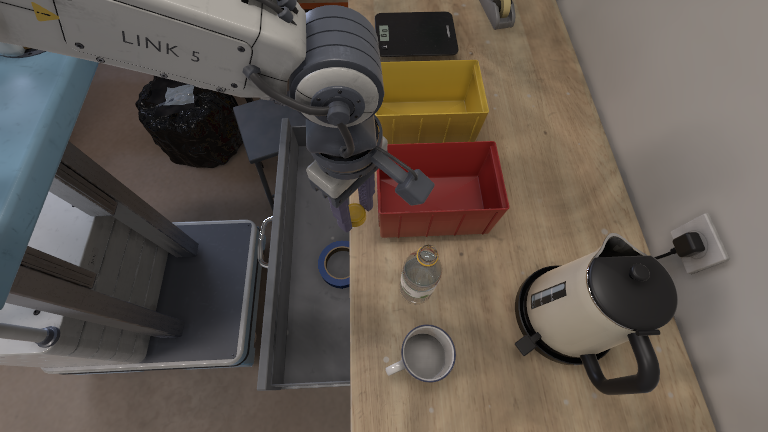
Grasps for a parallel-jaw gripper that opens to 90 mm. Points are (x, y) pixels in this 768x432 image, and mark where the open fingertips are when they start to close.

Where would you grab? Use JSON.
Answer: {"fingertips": [[404, 376], [419, 323]]}

